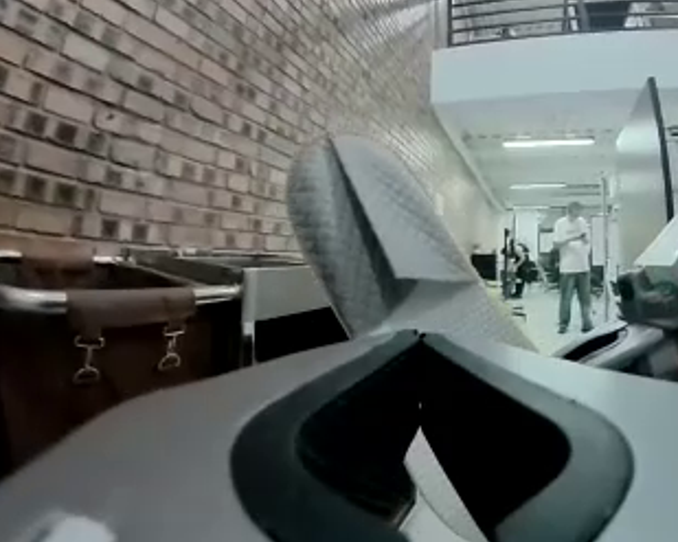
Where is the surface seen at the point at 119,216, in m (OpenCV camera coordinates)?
(-0.526, -0.103, 0.753)

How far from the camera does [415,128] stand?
2.475 m

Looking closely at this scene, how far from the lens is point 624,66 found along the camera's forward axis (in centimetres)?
183.2

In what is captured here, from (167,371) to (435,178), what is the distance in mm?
3081

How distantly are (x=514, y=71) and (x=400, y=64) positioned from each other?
48.61 inches

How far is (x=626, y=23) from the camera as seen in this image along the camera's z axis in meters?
1.896

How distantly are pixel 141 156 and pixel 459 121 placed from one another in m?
3.329

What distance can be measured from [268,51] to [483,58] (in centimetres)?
248.1

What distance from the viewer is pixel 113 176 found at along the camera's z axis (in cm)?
71.8

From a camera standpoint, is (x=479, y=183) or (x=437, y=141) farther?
(x=479, y=183)

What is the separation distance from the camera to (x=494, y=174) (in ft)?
15.428

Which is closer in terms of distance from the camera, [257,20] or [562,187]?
[257,20]

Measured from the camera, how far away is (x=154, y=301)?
39.6cm

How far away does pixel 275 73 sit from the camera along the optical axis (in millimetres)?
1093

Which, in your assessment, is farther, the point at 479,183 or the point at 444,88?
the point at 479,183

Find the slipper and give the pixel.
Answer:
[358, 242]

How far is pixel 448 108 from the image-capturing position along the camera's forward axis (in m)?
2.852

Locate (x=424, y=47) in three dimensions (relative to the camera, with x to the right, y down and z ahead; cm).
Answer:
(73.2, -206.7, 252.5)
